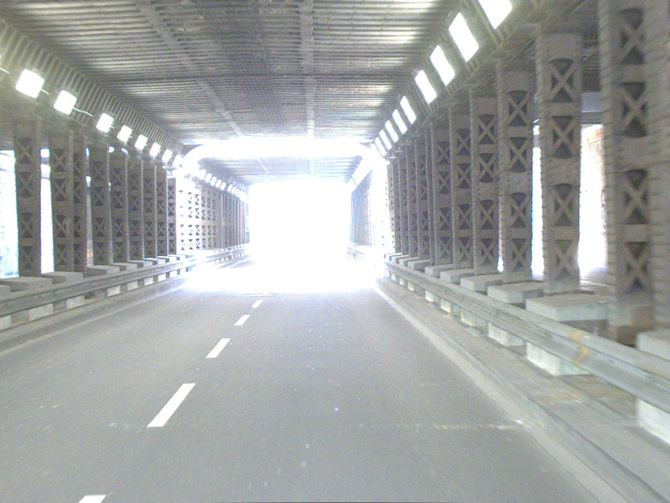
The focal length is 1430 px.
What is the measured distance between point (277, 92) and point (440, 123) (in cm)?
408

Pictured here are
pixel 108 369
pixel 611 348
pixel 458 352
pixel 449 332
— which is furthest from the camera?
pixel 449 332

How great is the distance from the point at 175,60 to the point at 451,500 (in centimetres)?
1970

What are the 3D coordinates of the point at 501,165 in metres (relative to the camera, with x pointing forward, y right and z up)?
(22.17, 2.57, 1.31)

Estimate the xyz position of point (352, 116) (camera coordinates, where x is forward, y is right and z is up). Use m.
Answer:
(40.60, 0.51, 3.79)

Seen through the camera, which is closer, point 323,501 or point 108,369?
point 323,501

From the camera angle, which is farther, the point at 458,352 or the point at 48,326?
the point at 48,326

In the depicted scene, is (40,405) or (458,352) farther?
(458,352)

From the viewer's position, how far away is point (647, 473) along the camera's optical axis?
26.4ft

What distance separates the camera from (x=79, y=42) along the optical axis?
78.3 ft

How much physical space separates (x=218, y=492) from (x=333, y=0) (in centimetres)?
1257

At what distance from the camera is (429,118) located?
105ft

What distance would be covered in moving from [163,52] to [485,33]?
25.6ft

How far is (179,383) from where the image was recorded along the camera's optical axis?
47.2ft

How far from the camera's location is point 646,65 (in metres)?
12.0

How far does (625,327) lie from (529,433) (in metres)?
1.55

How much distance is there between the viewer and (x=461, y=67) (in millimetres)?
23239

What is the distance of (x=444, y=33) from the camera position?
23342mm

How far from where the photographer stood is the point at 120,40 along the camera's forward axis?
2377 cm

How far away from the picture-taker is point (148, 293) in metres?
33.4

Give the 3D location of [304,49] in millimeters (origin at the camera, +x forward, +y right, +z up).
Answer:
(25671, -550, 3592)

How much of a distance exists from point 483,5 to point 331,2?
86.5 inches

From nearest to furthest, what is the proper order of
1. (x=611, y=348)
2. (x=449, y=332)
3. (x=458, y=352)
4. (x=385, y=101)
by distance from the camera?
(x=611, y=348) → (x=458, y=352) → (x=449, y=332) → (x=385, y=101)
